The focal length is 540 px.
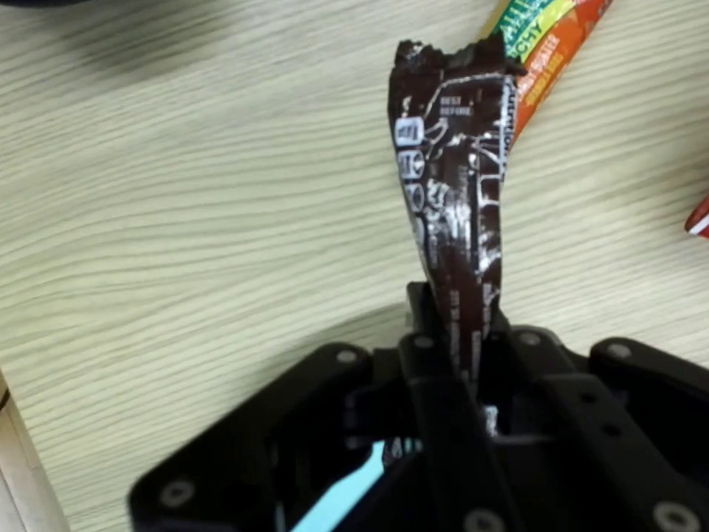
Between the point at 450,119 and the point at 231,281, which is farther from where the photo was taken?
the point at 231,281

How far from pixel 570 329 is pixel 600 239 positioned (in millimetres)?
49

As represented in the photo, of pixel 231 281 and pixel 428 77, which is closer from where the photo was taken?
pixel 428 77

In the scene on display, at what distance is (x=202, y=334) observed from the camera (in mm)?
282

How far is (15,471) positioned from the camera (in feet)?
3.609

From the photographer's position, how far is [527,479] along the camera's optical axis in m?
0.086

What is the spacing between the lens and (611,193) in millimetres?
273

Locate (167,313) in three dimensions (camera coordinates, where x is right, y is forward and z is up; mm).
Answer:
(-97, 280, -25)

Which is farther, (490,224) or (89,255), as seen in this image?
(89,255)

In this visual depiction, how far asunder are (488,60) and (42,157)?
23.4 centimetres

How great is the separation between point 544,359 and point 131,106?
0.231 meters

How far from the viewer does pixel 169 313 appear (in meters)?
0.280

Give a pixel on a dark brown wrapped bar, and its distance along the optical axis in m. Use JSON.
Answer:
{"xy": [454, 185], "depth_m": 0.129}

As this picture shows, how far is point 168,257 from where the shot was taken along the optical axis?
0.903 ft

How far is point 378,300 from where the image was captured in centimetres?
28.0

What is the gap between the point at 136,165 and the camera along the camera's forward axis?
26.8 centimetres

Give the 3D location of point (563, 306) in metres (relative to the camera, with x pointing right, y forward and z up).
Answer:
(0.109, 0.282, -0.021)

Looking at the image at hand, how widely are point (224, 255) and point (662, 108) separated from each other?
230 mm
